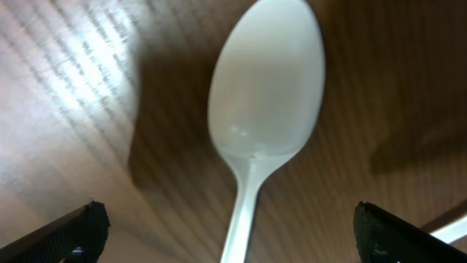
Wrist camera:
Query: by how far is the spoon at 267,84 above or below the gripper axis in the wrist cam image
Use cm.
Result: up 4.6 cm
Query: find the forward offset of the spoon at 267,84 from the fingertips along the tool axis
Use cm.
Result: 1.3 cm
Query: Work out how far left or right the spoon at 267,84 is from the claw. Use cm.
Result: right 1.4 cm
